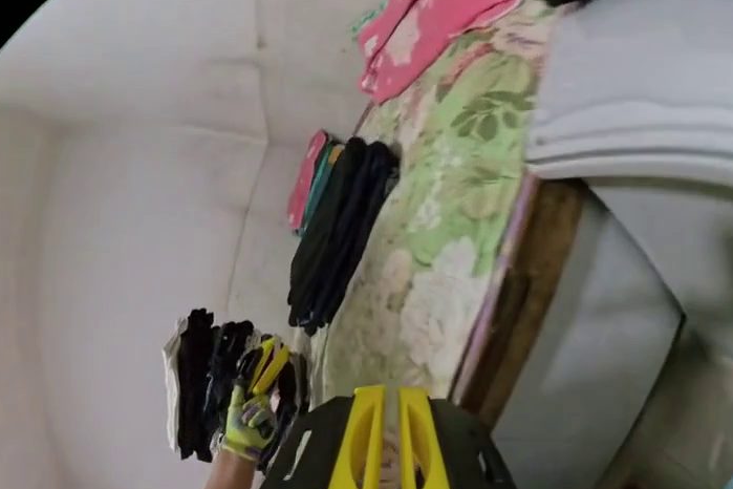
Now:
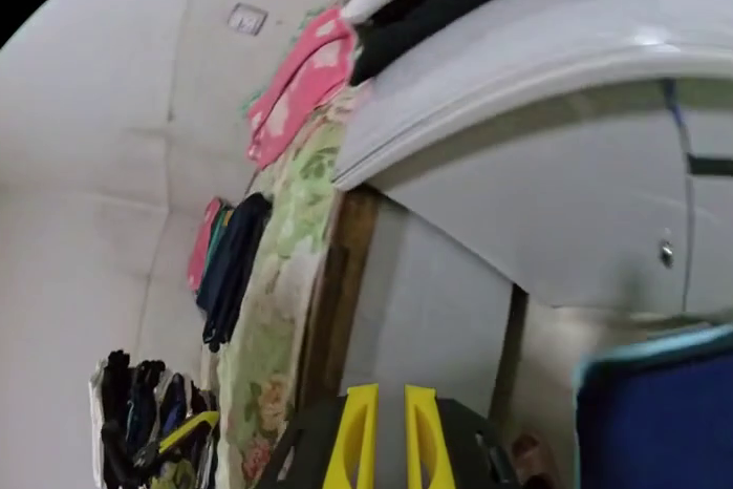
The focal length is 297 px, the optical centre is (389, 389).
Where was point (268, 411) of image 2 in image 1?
hidden
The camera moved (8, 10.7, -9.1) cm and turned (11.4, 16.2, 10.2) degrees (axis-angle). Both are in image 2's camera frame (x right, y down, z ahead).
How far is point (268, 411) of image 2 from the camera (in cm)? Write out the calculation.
In image 1: hidden, so can't triangulate
Estimated depth ≈ 38.3 cm
